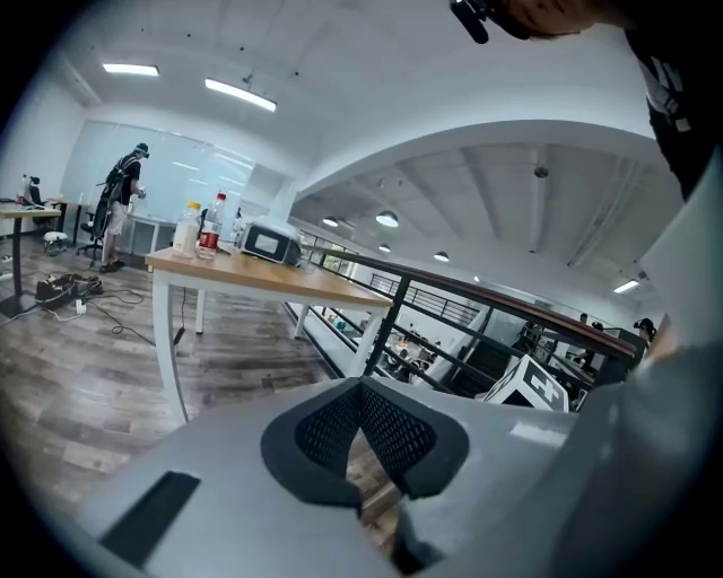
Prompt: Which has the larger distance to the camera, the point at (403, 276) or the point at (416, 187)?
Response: the point at (416, 187)

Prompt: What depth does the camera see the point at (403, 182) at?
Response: 12.8 feet

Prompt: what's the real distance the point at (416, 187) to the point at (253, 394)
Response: 16.3 feet

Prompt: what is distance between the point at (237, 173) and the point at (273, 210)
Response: 5.5 feet

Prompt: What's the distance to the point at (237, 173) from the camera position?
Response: 8.5 feet

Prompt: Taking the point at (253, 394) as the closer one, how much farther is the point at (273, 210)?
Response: 11.2 feet

